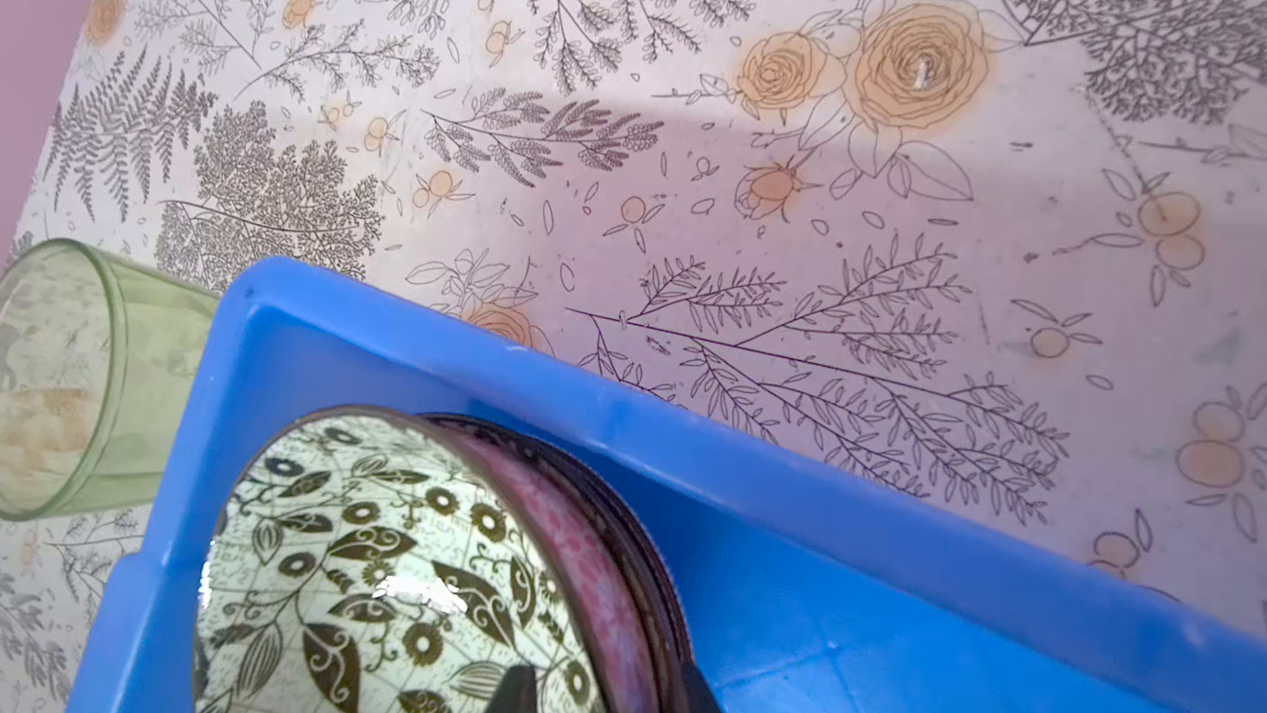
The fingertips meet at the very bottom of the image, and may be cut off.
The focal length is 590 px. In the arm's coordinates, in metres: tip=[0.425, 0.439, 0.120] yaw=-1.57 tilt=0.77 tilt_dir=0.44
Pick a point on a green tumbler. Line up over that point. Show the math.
Green tumbler: pixel (58, 384)
Where the gripper would land: (710, 605)
Error right in the image ≈ -0.182 m
Error up in the image ≈ 0.064 m
Image right, in the arm's axes = (cos(yaw), sin(yaw)) = (cos(-1.57), sin(-1.57)) = (0.001, -1.000)
Image up, in the arm's axes = (-sin(yaw), cos(yaw)) = (1.000, 0.001)
Move = error right * image right + error up * image up = -0.182 * (0.001, -1.000) + 0.064 * (1.000, 0.001) = (0.064, 0.182) m
Target = tip + move = (0.425, 0.439) + (0.064, 0.182) = (0.489, 0.621) m
Length of the move = sqrt(0.064^2 + 0.182^2) = 0.193 m
Lined up already (within 0.02 m)? 0.193 >= 0.02, so no
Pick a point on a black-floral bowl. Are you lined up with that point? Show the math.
Black-floral bowl: pixel (364, 627)
Where the gripper would land: (710, 605)
Error right in the image ≈ -0.075 m
Error up in the image ≈ 0.001 m
Image right, in the arm's axes = (cos(yaw), sin(yaw)) = (cos(-1.57), sin(-1.57)) = (0.001, -1.000)
Image up, in the arm's axes = (-sin(yaw), cos(yaw)) = (1.000, 0.001)
Move = error right * image right + error up * image up = -0.075 * (0.001, -1.000) + 0.001 * (1.000, 0.001) = (0.001, 0.075) m
Target = tip + move = (0.425, 0.439) + (0.001, 0.075) = (0.426, 0.514) m
Length of the move = sqrt(0.001^2 + 0.075^2) = 0.075 m
Lined up (within 0.02 m)? 0.075 >= 0.02, so no
